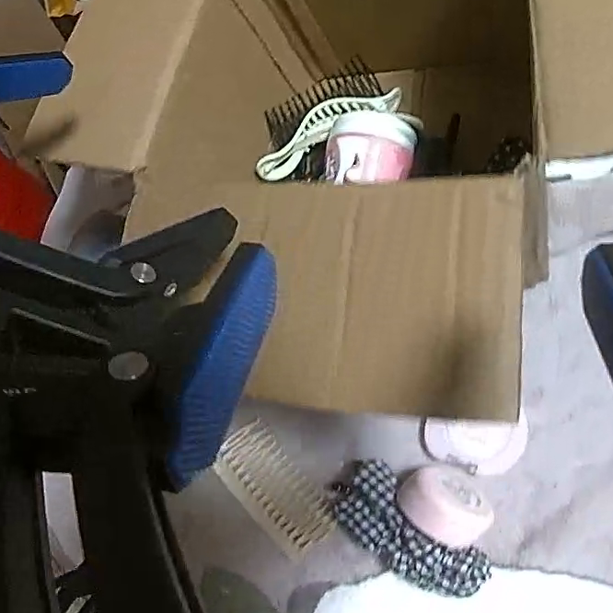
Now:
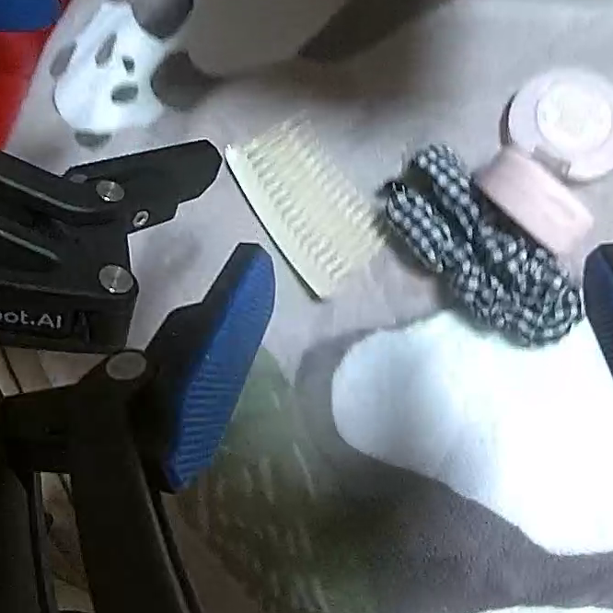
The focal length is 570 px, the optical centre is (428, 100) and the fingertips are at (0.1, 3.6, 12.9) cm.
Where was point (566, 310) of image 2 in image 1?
[474, 580]
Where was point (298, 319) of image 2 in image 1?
[283, 570]
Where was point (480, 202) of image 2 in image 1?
[402, 516]
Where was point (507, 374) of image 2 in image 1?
out of view
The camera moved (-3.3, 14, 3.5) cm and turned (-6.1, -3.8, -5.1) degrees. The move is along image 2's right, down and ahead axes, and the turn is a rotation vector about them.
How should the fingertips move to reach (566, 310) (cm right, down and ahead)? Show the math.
Match in image 1: (474, 580)
Lens distortion: too large to triangulate
Depth by eye ≈ 19.8 cm
Right of the camera ≈ 5.2 cm
Down from the camera ≈ 7.8 cm
From the fingertips = (right, down, depth) − fingertips = (5.2, 7.8, 19.8) − (0.1, 3.6, 12.9) = (5.1, 4.2, 6.9) cm
Would the fingertips close on that exact spot? no
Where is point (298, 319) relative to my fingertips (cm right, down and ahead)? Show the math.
Match in image 1: (283, 570)
Lens distortion: too large to triangulate
Depth by eye ≈ 22.3 cm
Right of the camera ≈ -5.4 cm
Down from the camera ≈ 9.2 cm
From the fingertips = (right, down, depth) − fingertips = (-5.4, 9.2, 22.3) − (0.1, 3.6, 12.9) = (-5.5, 5.6, 9.4) cm
Would the fingertips close on that exact spot? no
